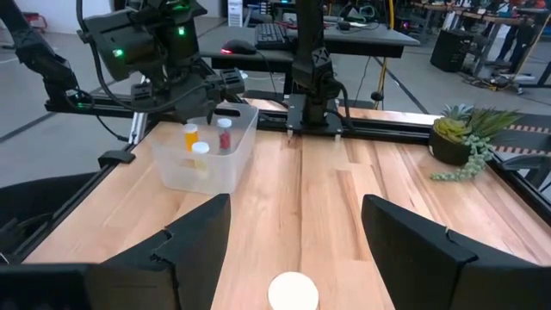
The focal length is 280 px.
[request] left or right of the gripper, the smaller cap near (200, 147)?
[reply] Left.
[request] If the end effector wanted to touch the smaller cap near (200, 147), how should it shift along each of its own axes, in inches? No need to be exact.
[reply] 5 in to the left / 3 in down / 13 in forward.
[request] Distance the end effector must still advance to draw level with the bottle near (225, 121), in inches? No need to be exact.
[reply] 16 in.
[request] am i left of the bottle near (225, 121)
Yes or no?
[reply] No.
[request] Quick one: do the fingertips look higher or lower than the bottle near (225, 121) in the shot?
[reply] Lower.
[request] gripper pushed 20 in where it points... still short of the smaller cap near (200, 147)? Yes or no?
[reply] No.
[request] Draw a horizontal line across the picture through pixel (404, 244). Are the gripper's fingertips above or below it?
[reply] Above.
